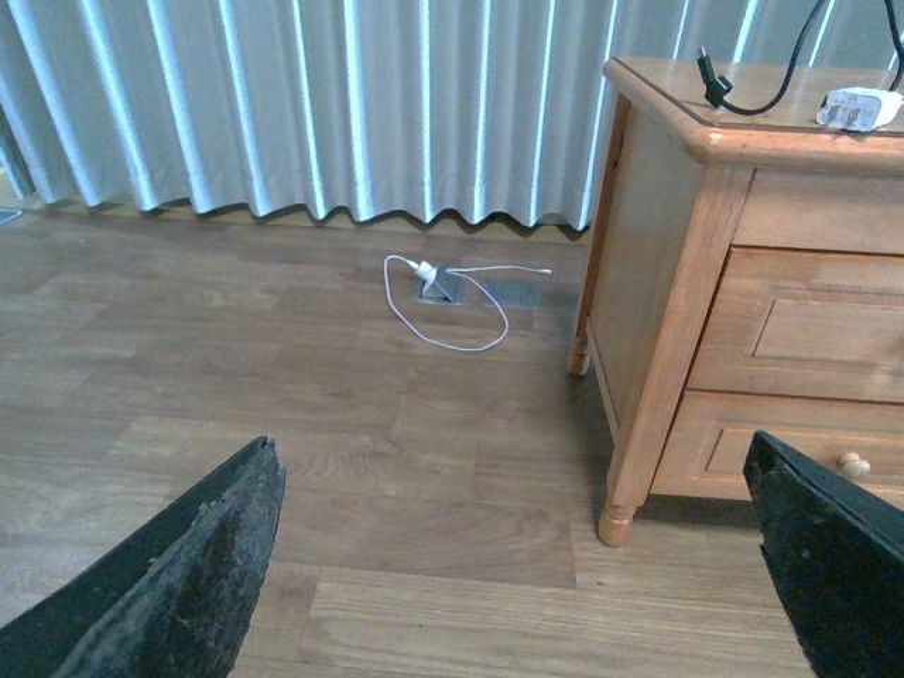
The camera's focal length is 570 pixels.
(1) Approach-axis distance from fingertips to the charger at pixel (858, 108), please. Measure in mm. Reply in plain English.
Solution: The along-axis distance from the fingertips to the charger at pixel (858, 108) works out to 338 millimetres.
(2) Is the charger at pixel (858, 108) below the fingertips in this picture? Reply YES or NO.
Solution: NO.
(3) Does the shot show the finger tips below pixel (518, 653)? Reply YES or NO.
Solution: NO.
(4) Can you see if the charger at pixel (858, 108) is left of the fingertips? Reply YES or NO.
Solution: NO
